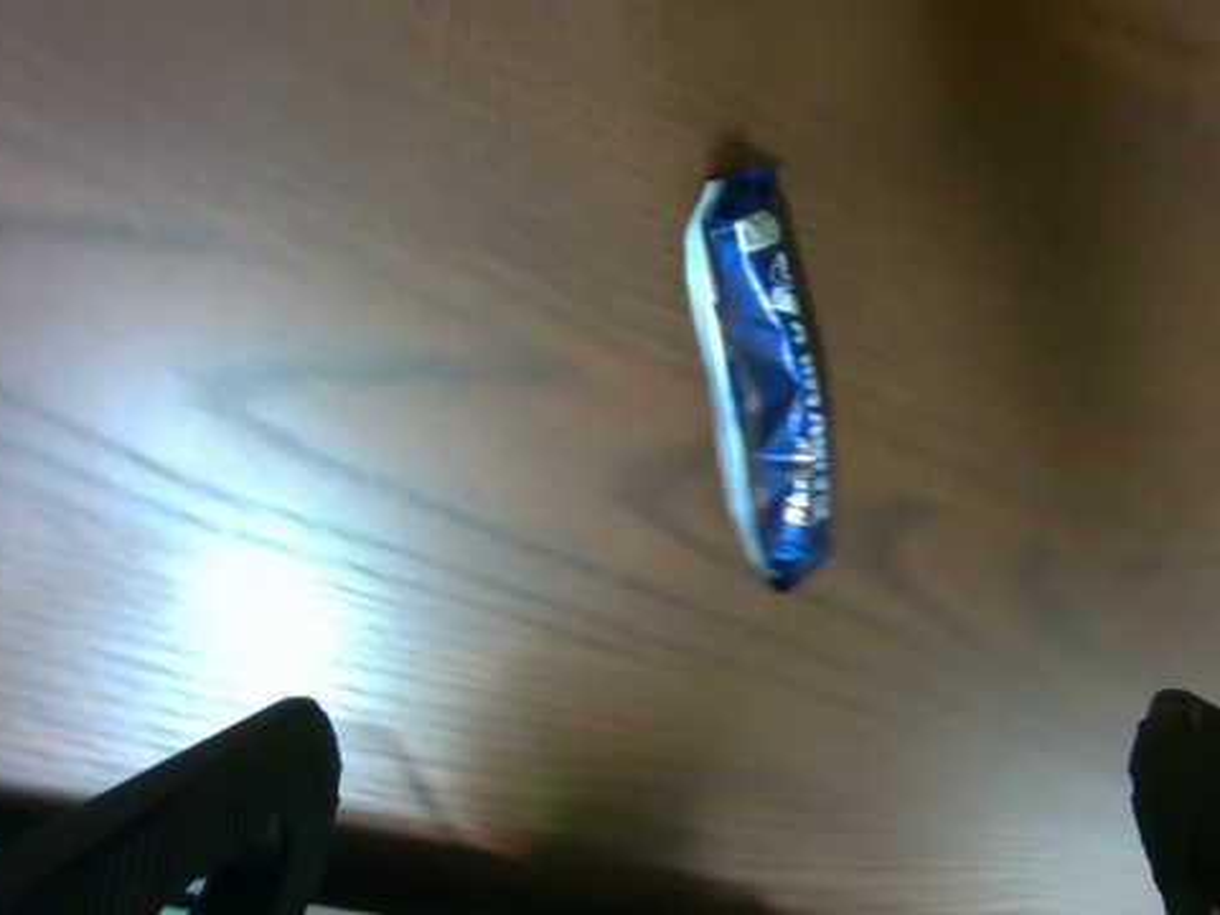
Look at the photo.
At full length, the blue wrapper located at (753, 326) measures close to 14 cm.
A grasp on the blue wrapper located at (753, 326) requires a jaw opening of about 4 cm.
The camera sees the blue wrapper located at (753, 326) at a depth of 27 cm.
